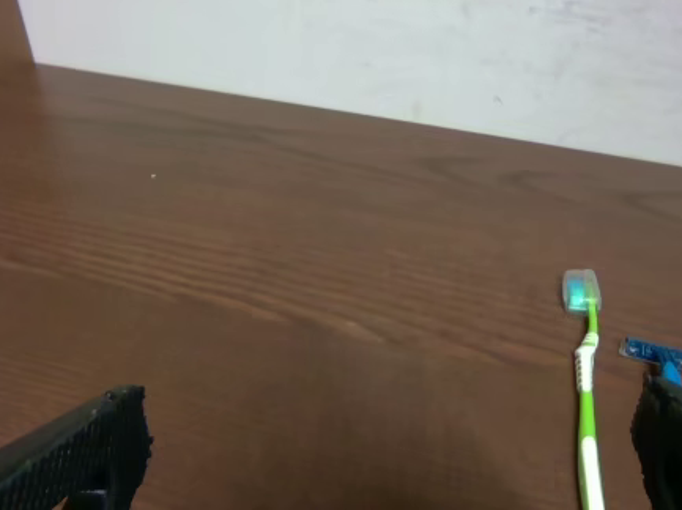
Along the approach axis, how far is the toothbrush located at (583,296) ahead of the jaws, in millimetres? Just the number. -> 228
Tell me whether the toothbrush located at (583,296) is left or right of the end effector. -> right
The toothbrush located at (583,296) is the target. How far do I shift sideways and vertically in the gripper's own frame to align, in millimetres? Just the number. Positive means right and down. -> 140, 127
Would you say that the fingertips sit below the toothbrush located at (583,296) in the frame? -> yes
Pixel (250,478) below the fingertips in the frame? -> yes
